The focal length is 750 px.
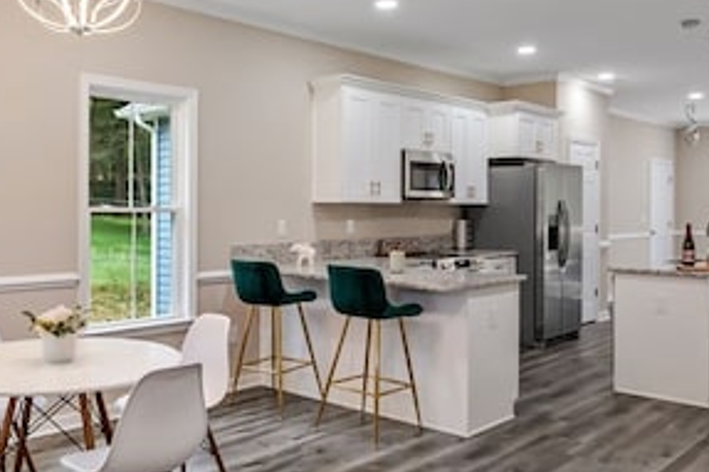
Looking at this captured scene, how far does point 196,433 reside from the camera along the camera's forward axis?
2582mm

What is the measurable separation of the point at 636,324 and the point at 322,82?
2.94 m

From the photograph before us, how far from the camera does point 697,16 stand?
557 cm

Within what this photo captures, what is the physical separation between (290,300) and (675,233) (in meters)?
9.93

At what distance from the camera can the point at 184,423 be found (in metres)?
2.51

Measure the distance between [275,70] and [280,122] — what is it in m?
0.40

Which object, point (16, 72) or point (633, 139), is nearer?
point (16, 72)

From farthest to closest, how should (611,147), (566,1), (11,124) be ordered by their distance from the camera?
1. (611,147)
2. (566,1)
3. (11,124)

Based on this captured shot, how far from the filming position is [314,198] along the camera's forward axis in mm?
5927

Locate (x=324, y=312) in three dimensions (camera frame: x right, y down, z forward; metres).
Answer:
(-0.22, 0.53, 5.18)

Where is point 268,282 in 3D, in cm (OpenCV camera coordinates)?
(-56, 29, 463)

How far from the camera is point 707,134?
12.5 meters

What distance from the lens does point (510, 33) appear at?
19.9 feet

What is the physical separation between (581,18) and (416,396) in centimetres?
305

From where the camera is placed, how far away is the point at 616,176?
10779mm

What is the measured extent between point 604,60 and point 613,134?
3771mm

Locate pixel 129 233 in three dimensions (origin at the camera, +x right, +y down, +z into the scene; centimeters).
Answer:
(-149, -2, 476)

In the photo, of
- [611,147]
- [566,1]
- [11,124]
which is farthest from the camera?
[611,147]

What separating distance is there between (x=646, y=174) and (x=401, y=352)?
823 centimetres

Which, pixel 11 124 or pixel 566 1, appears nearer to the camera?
pixel 11 124

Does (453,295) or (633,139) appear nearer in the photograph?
(453,295)

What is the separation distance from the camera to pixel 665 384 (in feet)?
17.9

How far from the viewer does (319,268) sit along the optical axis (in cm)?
521
